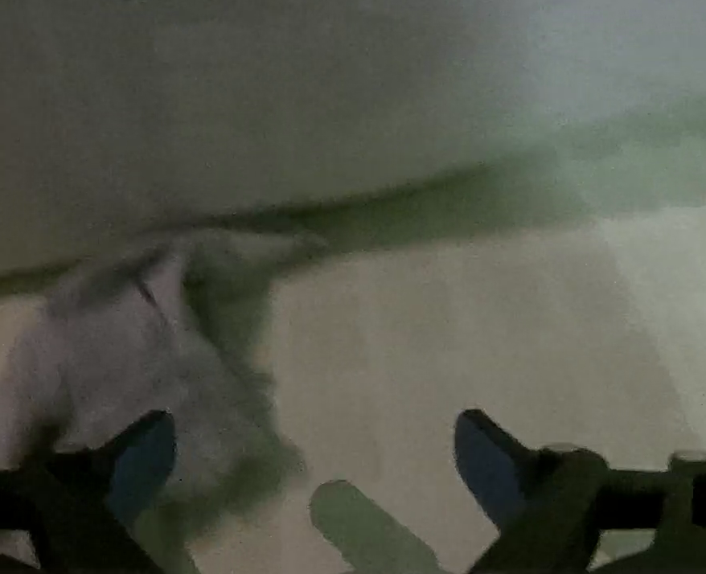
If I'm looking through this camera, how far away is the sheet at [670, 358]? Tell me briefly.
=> Close to 8.7 in.
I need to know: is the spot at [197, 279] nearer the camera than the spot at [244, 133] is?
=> no
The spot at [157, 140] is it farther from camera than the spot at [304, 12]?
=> yes
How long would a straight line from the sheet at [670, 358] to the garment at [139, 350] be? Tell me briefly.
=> Roughly 8.4 in.
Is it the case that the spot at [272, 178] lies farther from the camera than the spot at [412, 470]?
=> yes
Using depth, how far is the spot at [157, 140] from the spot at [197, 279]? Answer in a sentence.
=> My estimate is 2.8 in.
